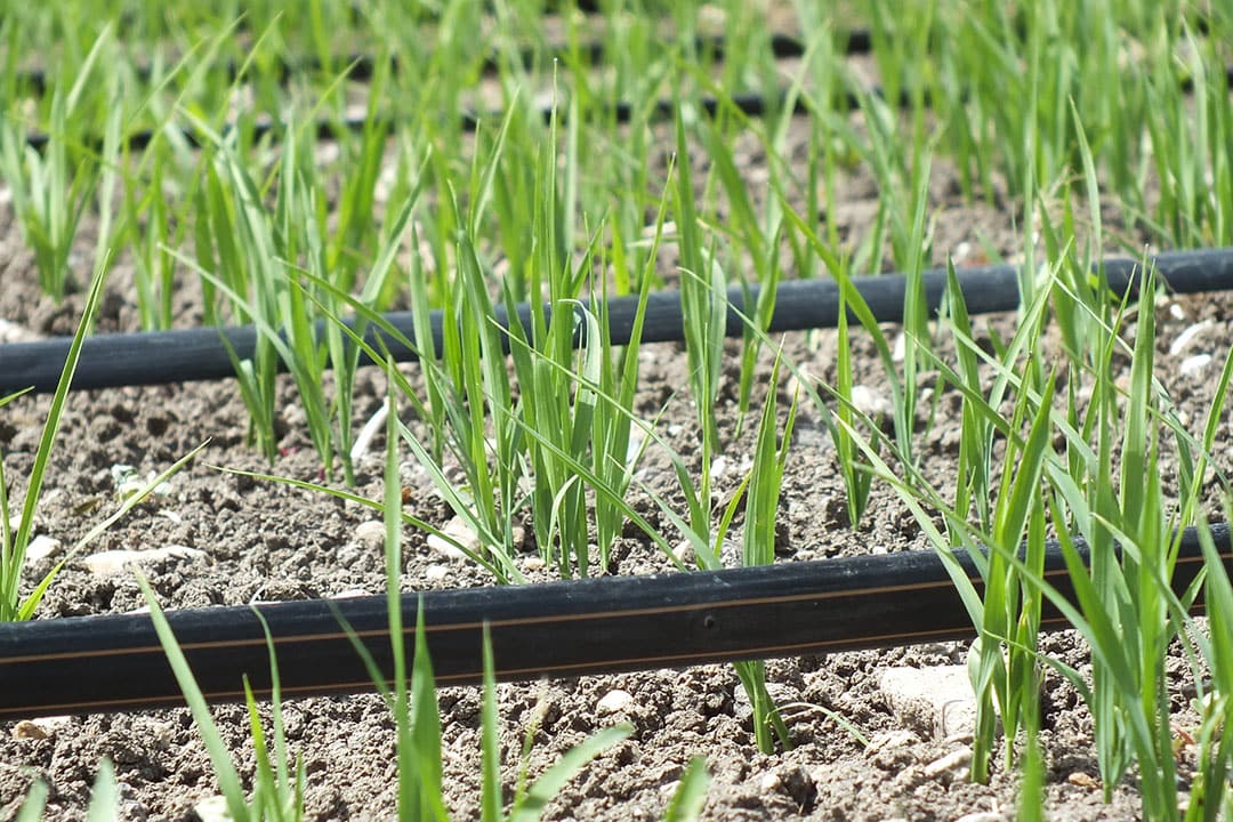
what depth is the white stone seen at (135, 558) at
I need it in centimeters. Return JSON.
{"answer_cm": 46.7}
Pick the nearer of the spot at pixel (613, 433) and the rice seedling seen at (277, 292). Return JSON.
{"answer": "spot at pixel (613, 433)"}
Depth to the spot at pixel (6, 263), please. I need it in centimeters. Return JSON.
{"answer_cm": 65.9}
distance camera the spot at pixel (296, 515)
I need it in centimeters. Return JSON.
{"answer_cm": 49.2}
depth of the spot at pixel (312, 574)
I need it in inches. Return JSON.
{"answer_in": 18.4}
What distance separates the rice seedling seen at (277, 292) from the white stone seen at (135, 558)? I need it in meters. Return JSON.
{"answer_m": 0.077}
